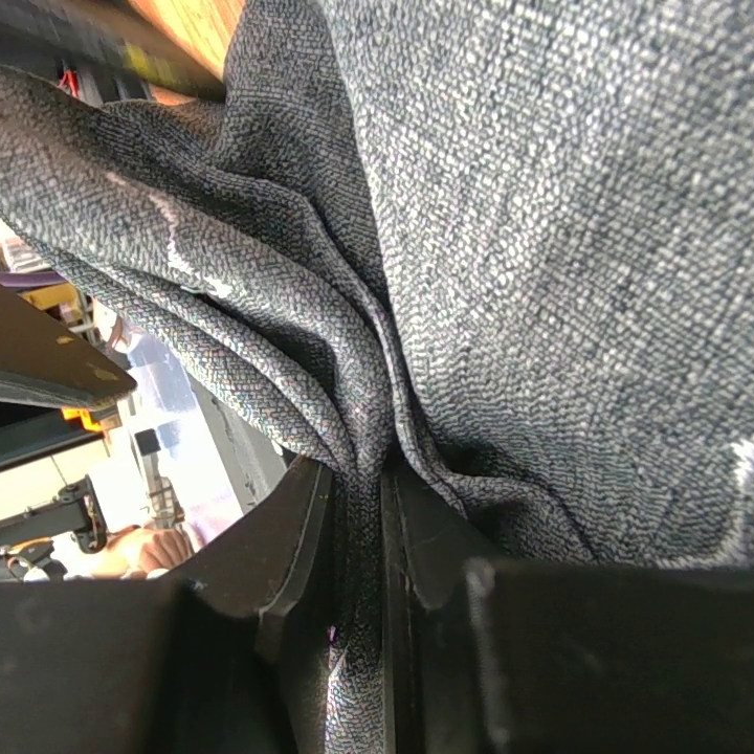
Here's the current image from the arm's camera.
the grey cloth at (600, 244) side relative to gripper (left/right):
right
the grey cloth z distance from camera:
8cm
